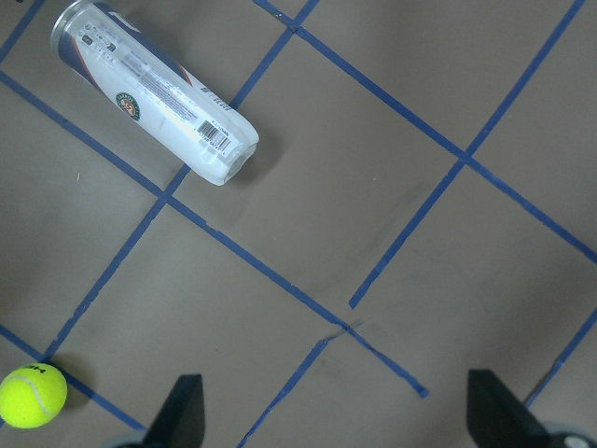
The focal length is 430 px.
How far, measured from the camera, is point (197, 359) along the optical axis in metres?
0.50

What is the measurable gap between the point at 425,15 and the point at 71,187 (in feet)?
1.44

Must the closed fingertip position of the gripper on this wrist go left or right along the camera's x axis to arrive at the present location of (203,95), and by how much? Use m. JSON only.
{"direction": "left", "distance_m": 0.105}

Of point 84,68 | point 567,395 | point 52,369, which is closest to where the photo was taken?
point 84,68

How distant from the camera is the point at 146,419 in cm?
50.1

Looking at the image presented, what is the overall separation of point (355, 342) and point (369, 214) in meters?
0.15

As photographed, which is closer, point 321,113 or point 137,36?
point 137,36

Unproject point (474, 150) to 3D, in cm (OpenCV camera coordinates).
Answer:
(19.7, -8.4, 48.7)

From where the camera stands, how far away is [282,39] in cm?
47.8

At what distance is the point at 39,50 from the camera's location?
1.565ft

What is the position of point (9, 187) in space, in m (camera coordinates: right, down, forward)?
(-0.326, -0.043, 0.485)

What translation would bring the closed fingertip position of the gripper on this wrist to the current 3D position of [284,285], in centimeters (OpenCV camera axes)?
(-2.9, 1.0, 33.4)

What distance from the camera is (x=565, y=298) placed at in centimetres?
49.8

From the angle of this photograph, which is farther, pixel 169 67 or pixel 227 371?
pixel 227 371

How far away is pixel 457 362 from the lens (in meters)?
0.50

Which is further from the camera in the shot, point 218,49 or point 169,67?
point 218,49

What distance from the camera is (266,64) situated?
48.0 centimetres

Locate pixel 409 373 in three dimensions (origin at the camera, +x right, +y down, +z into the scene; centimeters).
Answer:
(12.8, 17.2, 50.2)

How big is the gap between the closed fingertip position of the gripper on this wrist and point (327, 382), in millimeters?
363

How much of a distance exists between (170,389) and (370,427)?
23.7 cm

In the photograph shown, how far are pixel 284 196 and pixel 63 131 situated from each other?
257 mm

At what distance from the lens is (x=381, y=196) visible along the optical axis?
0.49 metres

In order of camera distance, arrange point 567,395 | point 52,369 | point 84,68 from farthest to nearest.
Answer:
point 567,395
point 52,369
point 84,68

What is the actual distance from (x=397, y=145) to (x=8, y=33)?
449mm

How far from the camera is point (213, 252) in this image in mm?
491

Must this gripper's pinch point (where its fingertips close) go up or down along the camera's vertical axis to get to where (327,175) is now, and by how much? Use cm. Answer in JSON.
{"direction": "up", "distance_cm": 11.5}

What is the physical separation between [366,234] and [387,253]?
0.107 feet
